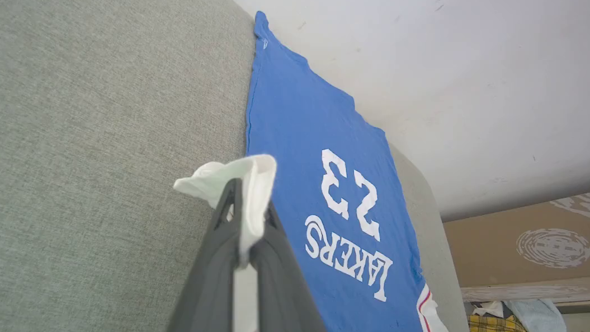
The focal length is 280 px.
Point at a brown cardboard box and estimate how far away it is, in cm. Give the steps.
Location: (533, 251)
Edges: (528, 206), (548, 298)
Size in the image = sqrt((548 - 528)**2 + (298 - 206)**2) = 94 px
True size ~ 31.0 cm
Distance from the camera = focal length * true size / size in the image = 280 * 31.0 / 94 = 92.3 cm
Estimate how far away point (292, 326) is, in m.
0.052
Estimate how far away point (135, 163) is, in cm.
19.3
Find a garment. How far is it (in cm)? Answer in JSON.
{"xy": [336, 197], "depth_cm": 33.9}
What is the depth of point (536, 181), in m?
0.895
